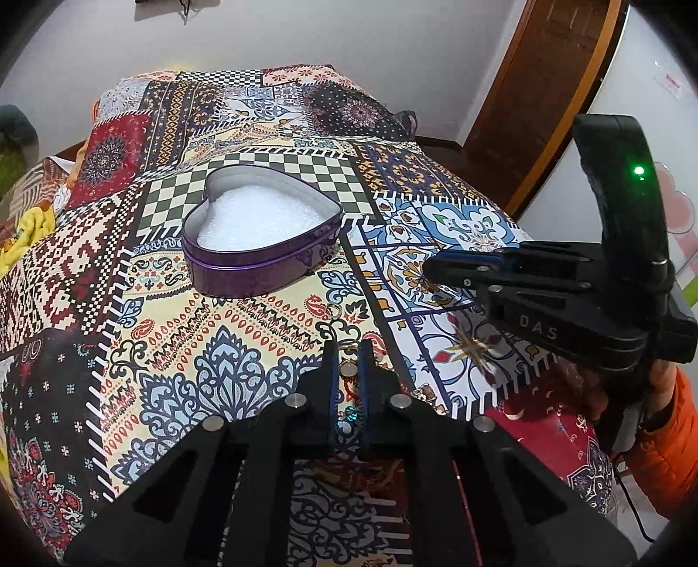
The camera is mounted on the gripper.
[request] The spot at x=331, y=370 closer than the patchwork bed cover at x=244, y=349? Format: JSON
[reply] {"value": true}
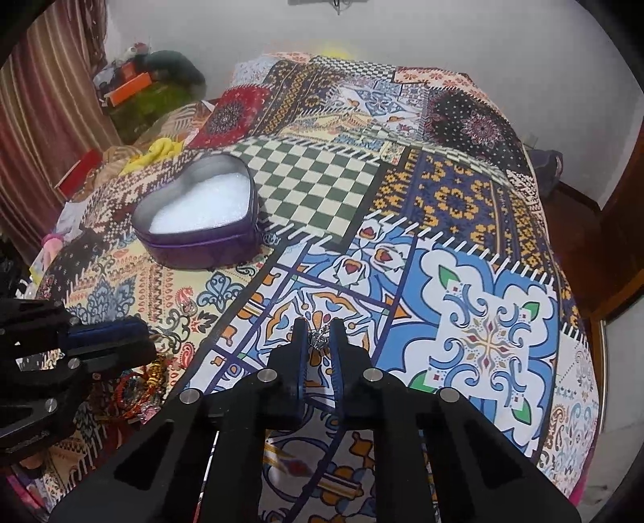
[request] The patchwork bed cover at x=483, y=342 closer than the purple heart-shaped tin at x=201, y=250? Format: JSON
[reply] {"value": true}
